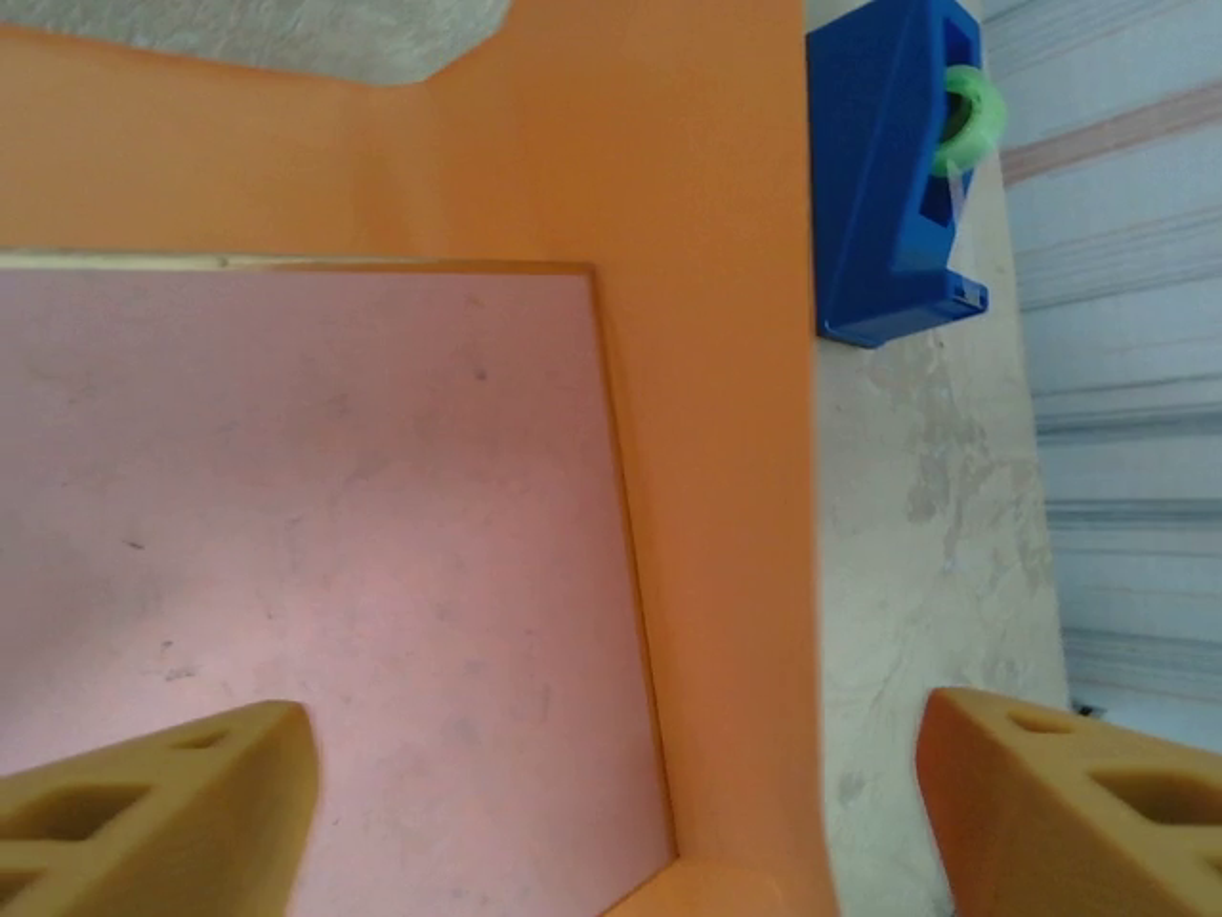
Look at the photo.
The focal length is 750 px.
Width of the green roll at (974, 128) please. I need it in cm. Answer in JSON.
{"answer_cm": 2.5}
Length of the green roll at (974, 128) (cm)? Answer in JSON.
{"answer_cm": 4.2}
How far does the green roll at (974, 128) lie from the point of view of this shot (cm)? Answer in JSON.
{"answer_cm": 32.9}
